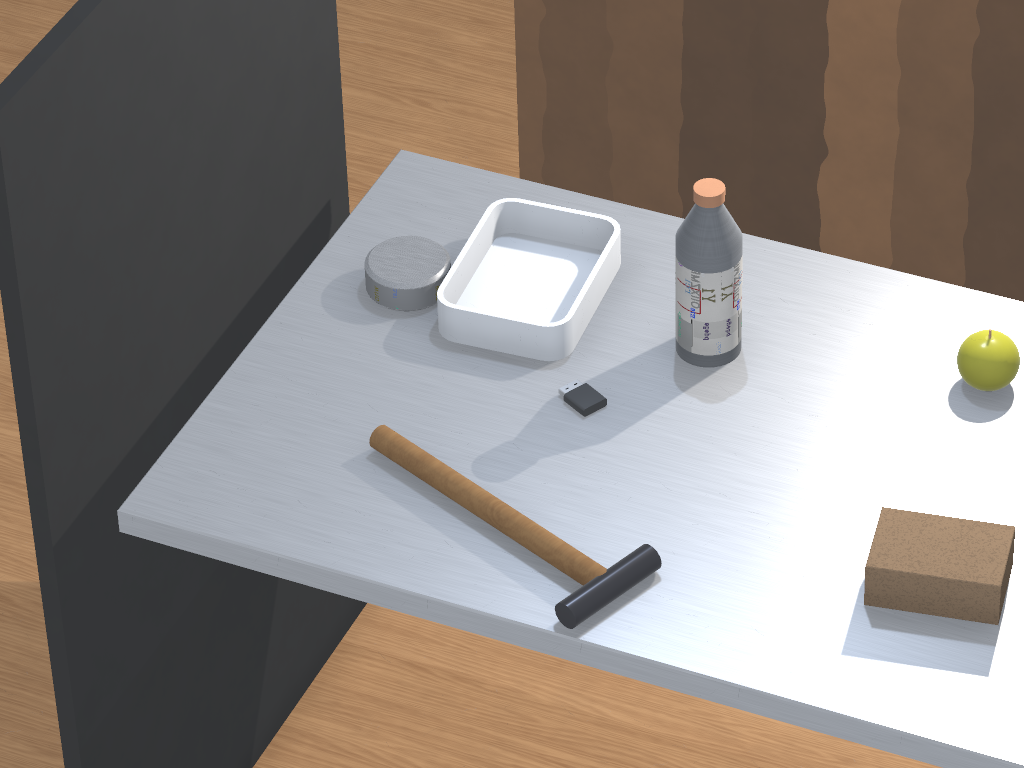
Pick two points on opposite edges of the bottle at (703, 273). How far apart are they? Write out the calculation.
Real size ≈ 6.3 cm
Edge pixels: (675, 273), (741, 273)
Size in pixels = 741 - 675 = 66 px
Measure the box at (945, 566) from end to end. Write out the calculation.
Real size ≈ 12.7 cm
Edge pixels: (868, 555), (1009, 576)
Size in pixels = √((1009 - 868)² + (576 - 555)²) = 143 px
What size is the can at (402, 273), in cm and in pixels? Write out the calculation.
Real size ≈ 8.1 cm
Edge pixels: (365, 273), (447, 273)
Size in pixels = 447 - 365 = 82 px
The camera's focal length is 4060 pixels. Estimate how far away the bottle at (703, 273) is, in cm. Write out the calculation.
Depth = focal length · real size / size in pixels = 4060 · 6.3 / 66 = 387.5 cm
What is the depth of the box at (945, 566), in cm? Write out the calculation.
Depth = focal length · real size / size in pixels = 4060 · 12.7 / 143 = 360.6 cm
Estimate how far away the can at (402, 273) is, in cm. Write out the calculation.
Depth = focal length · real size / size in pixels = 4060 · 8.1 / 82 = 401.0 cm
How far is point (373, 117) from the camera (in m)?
5.37
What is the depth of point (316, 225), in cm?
422.5
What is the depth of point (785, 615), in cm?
363.3
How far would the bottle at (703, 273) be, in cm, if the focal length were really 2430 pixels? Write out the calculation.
Depth = focal length · real size / size in pixels = 2430 · 6.3 / 66 = 232.0 cm
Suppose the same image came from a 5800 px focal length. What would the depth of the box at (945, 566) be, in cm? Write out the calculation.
Depth = focal length · real size / size in pixels = 5800 · 12.7 / 143 = 515.1 cm
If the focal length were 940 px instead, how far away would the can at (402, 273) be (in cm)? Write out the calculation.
Depth = focal length · real size / size in pixels = 940 · 8.1 / 82 = 92.9 cm
